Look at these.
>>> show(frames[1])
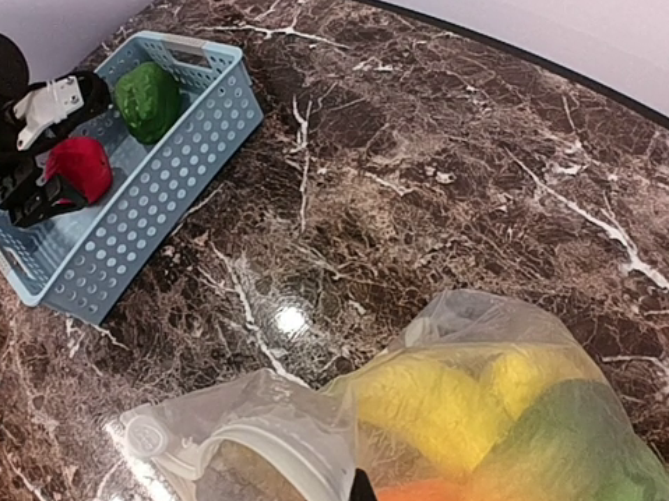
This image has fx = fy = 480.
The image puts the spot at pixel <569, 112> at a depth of 387 mm.
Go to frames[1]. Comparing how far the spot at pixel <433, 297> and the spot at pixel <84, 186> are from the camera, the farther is the spot at pixel <84, 186>.
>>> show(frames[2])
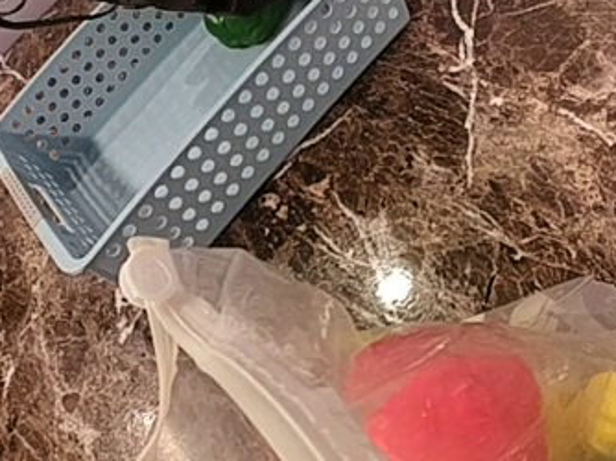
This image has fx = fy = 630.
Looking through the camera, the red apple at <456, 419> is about 175 mm away.
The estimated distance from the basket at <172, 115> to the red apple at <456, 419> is 386 mm.
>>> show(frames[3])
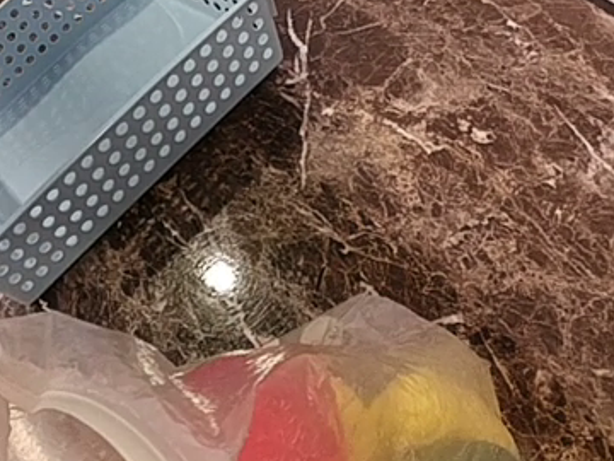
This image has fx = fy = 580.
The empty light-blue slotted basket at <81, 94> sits 459 mm from the camera.
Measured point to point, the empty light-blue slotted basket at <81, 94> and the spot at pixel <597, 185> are 405 mm apart.
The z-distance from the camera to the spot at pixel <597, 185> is 351 mm.
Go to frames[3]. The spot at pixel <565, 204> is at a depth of 350 mm.
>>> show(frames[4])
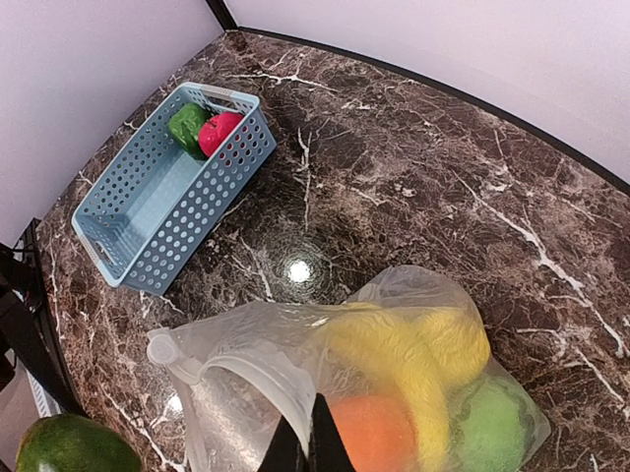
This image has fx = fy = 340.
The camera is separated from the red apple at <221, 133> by 419 mm.
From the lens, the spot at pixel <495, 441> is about 184 mm away.
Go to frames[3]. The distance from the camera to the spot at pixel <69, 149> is 433 mm.
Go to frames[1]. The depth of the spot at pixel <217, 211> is 435 mm.
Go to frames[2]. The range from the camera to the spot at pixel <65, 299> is 463 mm.
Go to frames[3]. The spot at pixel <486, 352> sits 320 mm from the camera.
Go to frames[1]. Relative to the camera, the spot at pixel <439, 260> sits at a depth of 354 mm.
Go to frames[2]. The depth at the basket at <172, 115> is 498 mm.
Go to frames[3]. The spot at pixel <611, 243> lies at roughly 333 mm from the camera.
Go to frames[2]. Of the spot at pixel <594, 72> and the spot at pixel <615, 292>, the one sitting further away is the spot at pixel <594, 72>.
